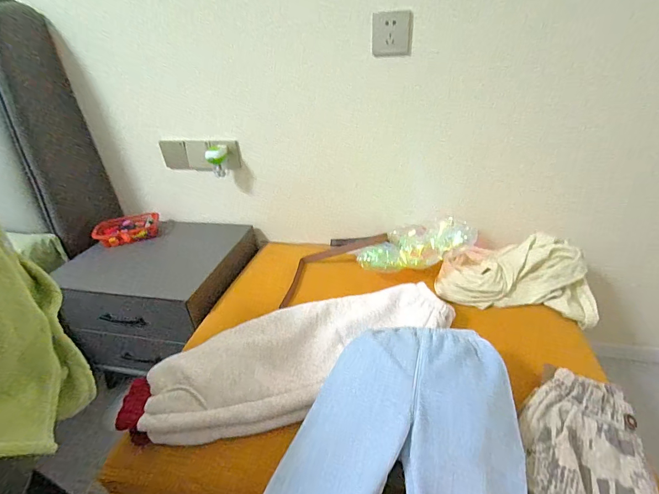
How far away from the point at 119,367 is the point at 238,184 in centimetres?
64.0

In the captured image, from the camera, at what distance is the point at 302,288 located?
94.6cm

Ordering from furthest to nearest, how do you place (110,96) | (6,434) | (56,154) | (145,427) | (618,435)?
(110,96) > (56,154) > (145,427) > (618,435) > (6,434)

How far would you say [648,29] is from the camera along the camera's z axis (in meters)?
1.03

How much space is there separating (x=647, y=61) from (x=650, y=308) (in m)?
0.77

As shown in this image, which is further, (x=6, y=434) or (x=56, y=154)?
(x=56, y=154)

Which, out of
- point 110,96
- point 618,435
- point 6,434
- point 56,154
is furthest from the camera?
point 110,96

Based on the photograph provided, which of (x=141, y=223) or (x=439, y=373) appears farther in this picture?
(x=141, y=223)

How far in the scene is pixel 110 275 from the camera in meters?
1.08

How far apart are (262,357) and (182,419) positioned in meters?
0.16

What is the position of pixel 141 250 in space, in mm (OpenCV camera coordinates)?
(-618, 11, 1133)

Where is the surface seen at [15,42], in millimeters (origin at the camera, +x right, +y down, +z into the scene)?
(-797, -521, 877)

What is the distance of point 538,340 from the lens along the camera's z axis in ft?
2.27

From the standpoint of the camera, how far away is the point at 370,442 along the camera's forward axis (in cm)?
43.0

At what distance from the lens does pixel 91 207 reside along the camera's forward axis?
112.9cm

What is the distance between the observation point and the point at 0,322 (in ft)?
1.35

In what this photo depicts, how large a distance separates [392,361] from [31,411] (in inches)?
18.64

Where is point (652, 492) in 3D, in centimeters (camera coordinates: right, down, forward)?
(40.7, 31.0, 43.5)

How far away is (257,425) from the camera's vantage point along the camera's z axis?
1.894 feet

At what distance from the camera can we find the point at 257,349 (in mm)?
663

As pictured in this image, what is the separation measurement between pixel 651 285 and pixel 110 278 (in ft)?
5.66

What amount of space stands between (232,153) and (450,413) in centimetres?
87.7

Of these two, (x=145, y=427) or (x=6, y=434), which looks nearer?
(x=6, y=434)
